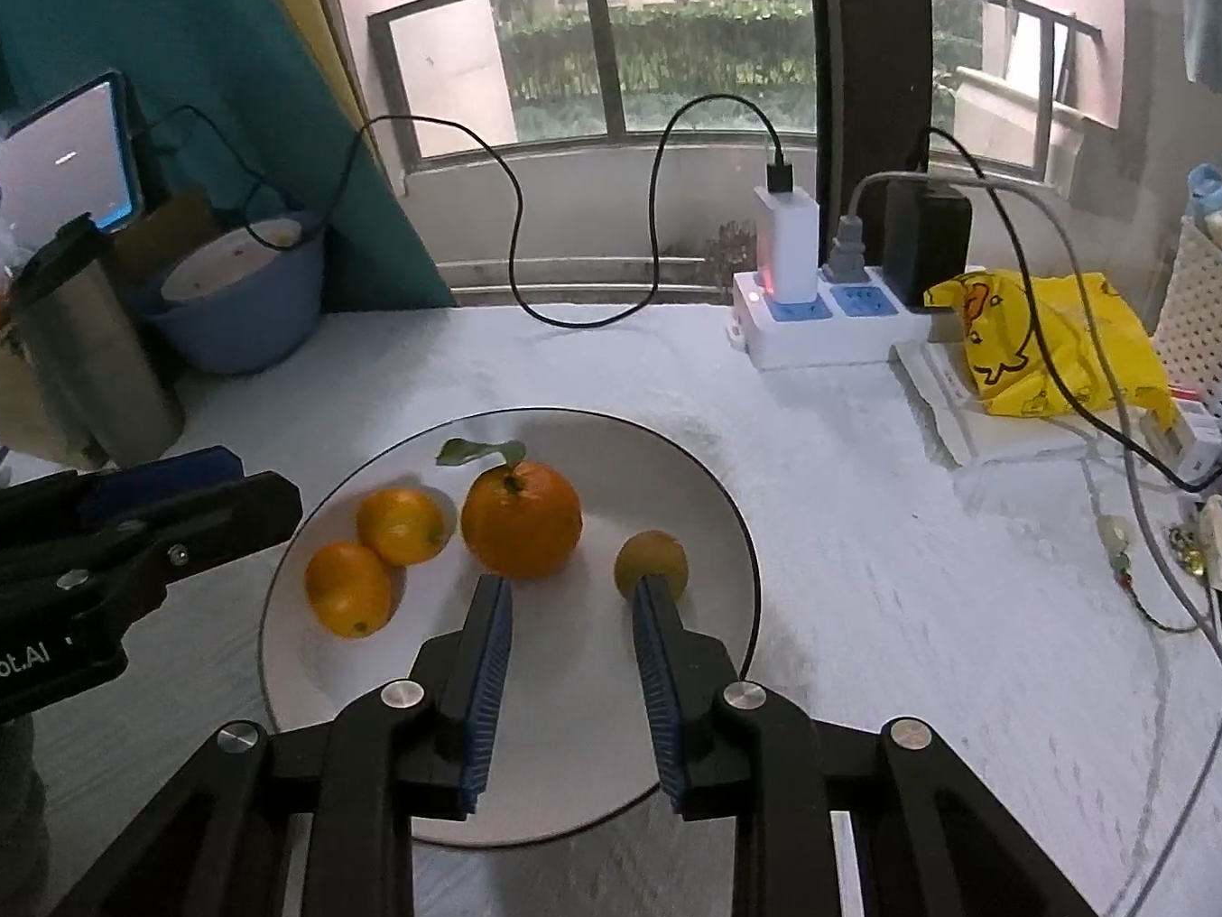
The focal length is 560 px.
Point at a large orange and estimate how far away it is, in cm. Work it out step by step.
Pixel: (521, 520)
Edge pixels: (462, 534), (580, 507)
Apparent span = sqrt((580 - 462)**2 + (534 - 507)**2) = 121 px
Real span ~ 4.4 cm
Distance from the camera = focal length * real span / apparent span = 560 * 4.4 / 121 = 20.4 cm
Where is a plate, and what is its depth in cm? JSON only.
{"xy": [570, 752], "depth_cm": 15.3}
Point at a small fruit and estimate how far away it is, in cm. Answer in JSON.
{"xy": [345, 580], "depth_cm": 18.3}
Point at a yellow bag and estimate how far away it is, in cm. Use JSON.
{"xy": [1002, 352], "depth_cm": 19.4}
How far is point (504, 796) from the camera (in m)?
0.14
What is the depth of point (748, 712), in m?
0.07
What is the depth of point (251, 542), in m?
0.12
